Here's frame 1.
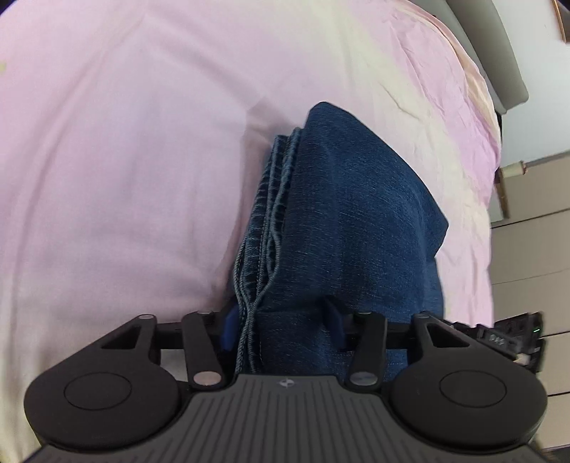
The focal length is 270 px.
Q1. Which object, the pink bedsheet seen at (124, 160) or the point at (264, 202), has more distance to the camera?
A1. The point at (264, 202) is further away.

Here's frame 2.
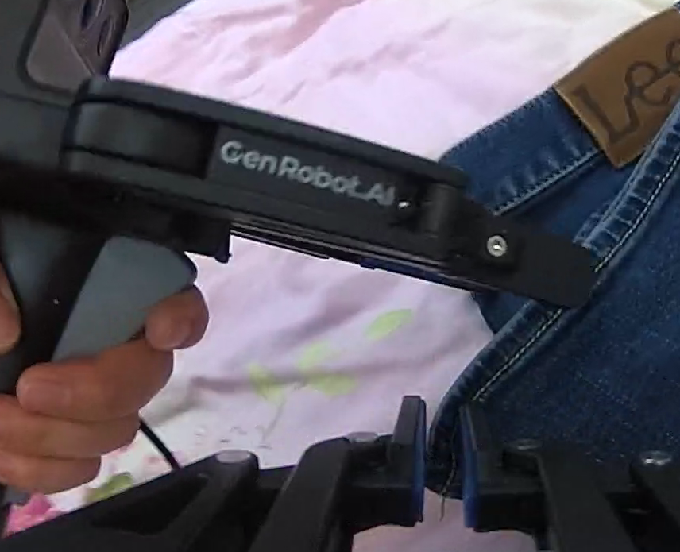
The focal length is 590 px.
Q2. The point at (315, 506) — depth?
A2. I'd estimate 8 cm.

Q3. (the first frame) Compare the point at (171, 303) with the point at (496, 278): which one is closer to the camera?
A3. Looks like the point at (171, 303).

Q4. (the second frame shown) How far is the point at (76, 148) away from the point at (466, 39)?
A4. Roughly 31 cm in a straight line.

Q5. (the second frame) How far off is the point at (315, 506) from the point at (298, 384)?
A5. They're about 20 cm apart.

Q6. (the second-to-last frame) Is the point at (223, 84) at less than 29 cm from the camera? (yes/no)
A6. yes

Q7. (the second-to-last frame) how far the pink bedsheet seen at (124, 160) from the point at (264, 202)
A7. Looks like 9 cm.

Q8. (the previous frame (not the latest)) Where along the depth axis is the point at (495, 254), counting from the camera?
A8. It's about 154 cm away.

